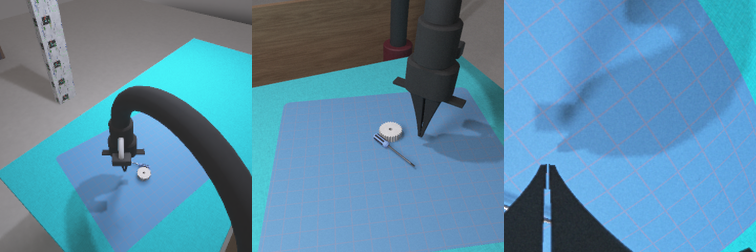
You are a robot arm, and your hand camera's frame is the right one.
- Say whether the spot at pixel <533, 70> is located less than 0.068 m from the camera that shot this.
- No
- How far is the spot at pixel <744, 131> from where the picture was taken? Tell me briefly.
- I'd estimate 0.221 m.
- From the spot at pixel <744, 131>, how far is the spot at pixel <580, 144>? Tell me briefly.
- 0.151 m
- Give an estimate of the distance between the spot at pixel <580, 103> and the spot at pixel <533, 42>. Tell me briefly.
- Around 0.054 m, point to point.
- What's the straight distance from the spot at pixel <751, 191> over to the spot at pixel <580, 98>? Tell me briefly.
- About 0.207 m apart.
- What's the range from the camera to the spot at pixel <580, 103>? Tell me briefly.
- That's 0.172 m.
